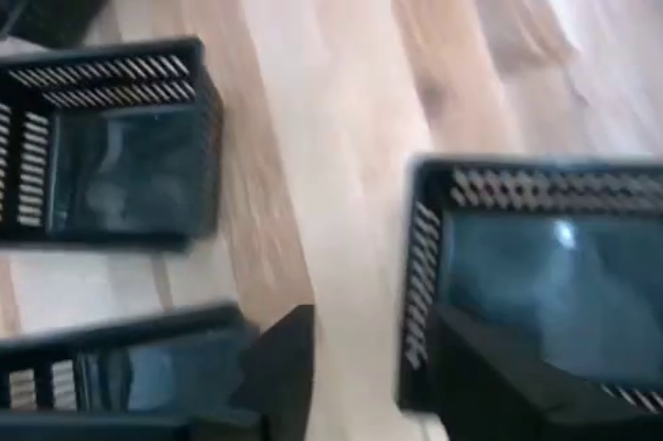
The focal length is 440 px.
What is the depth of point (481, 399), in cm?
7.5
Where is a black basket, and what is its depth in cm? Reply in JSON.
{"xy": [90, 168], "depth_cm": 30.0}
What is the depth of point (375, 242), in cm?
25.4
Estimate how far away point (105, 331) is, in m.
0.276
